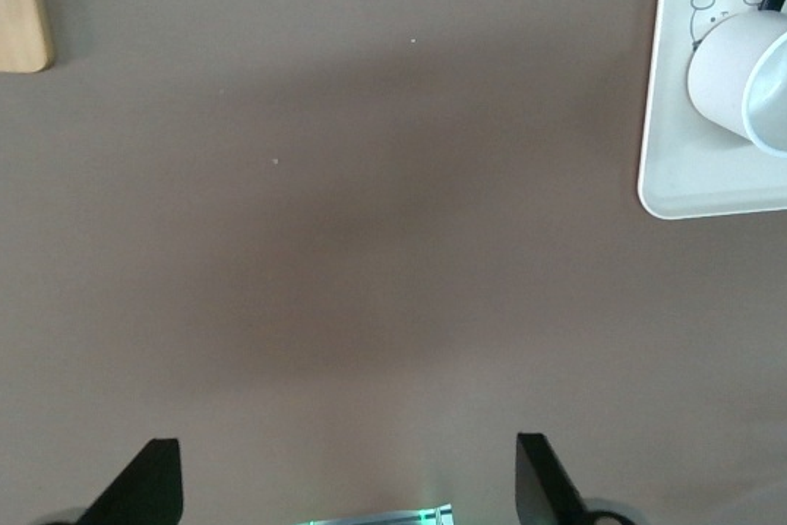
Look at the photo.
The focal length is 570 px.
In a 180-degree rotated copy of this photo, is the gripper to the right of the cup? yes
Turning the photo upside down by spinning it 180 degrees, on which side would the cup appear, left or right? left
